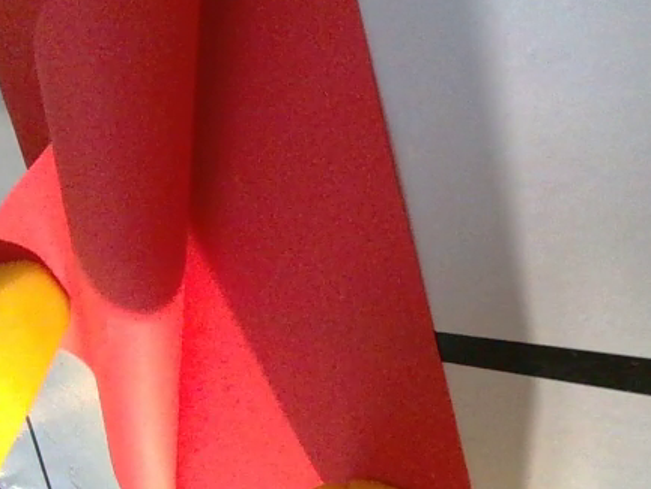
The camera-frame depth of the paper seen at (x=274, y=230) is 8.5 cm.
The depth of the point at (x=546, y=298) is 6.2 cm.
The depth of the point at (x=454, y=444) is 7.5 cm.
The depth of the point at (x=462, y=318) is 7.0 cm.
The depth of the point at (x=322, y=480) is 9.4 cm.
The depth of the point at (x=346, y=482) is 8.8 cm.
